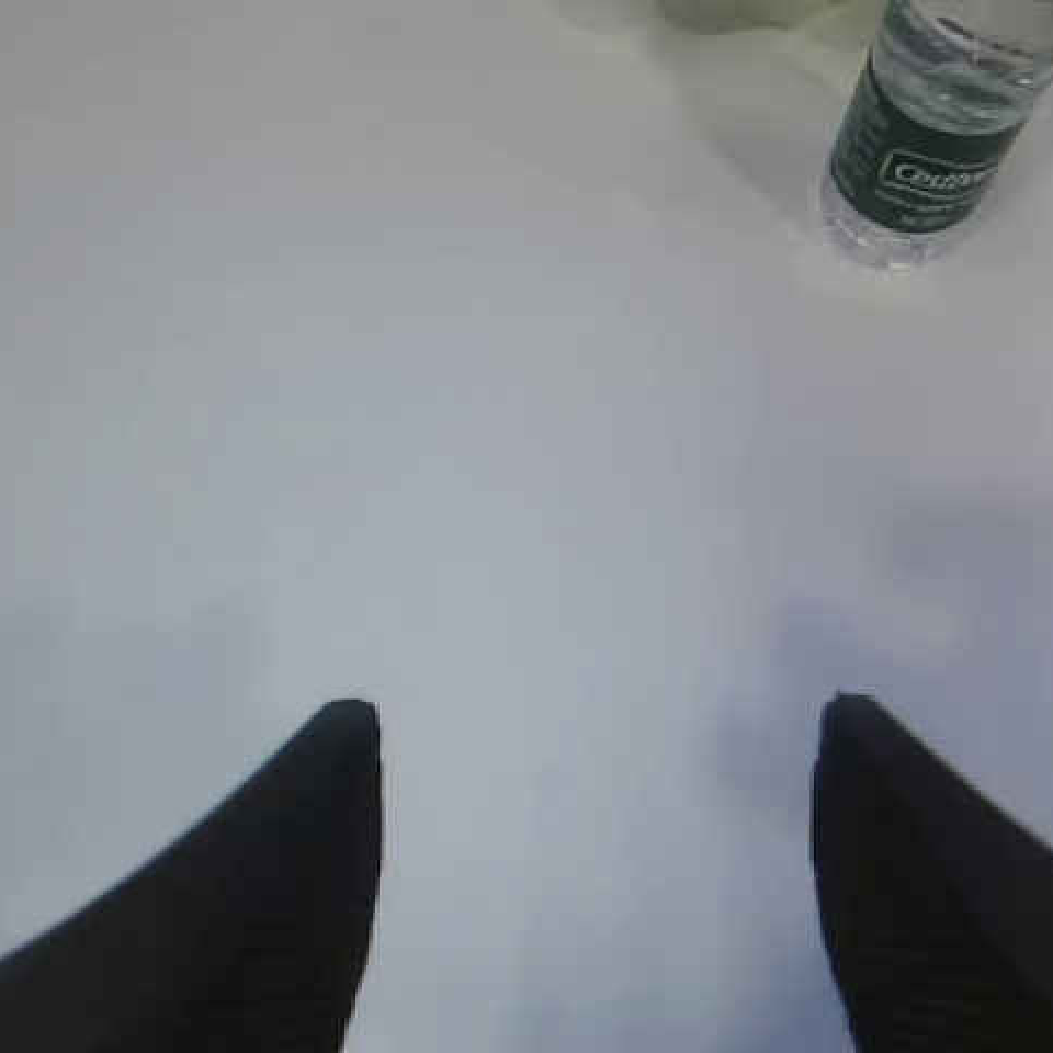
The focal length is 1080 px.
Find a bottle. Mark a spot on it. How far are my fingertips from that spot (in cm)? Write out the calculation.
Where the fingertips would meet: pixel (597, 774), depth ≈ 12.0 cm
Bottle: pixel (955, 77), depth ≈ 33.7 cm
Forward = object depth - fingertip depth = 33.7 - 12.0 = 21.7 cm
Right of the fingertips ≈ 11.5 cm
Down from the fingertips ≈ -16.0 cm
Total distance = √(forward² + right² + down²) = √(21.7² + 11.5² + (-16.0)²) = 29.3 cm
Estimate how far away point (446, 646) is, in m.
0.373
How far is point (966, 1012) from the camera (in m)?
0.079
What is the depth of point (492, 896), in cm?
34.2
